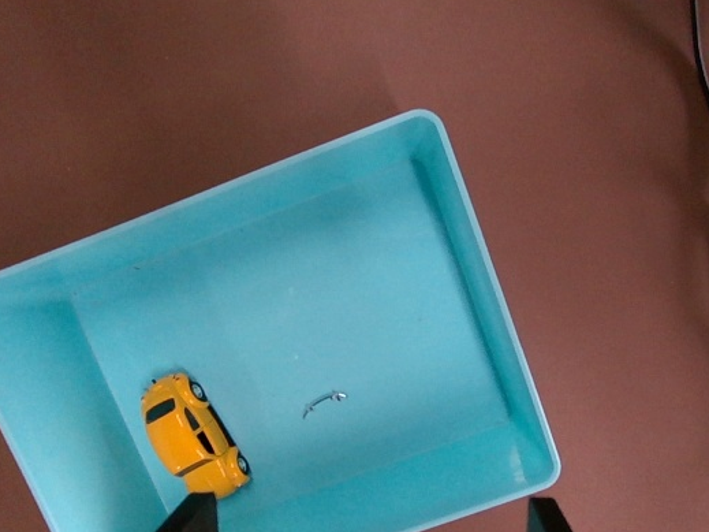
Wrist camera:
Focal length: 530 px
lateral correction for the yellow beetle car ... left
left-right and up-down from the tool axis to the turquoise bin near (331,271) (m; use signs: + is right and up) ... -0.049, 0.064
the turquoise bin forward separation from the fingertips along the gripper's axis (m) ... 0.257
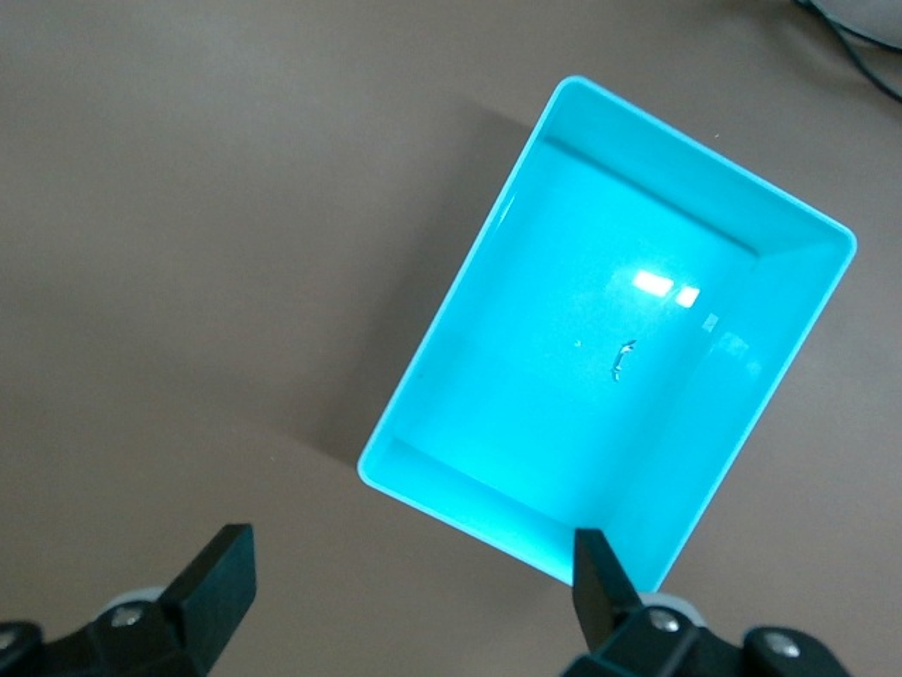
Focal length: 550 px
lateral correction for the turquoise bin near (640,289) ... right
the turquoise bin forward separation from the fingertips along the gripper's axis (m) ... 0.327
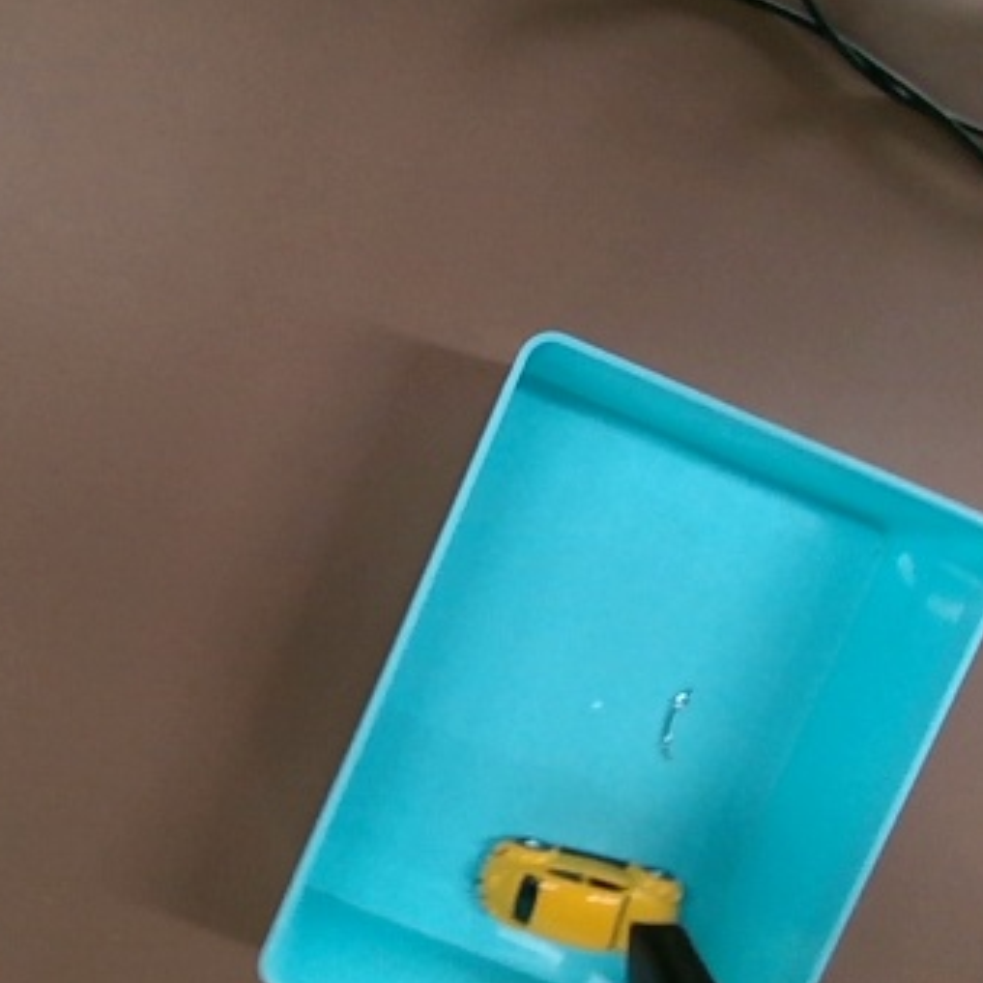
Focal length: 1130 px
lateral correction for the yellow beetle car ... right
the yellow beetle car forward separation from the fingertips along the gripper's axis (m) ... 0.390
